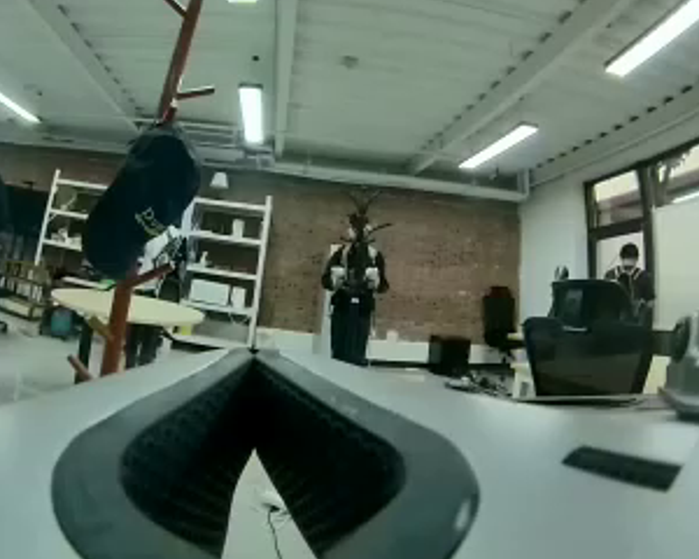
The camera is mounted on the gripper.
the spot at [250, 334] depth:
412 cm
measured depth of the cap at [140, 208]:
44 cm
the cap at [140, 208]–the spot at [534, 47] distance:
302 cm
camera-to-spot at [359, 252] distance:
234 cm
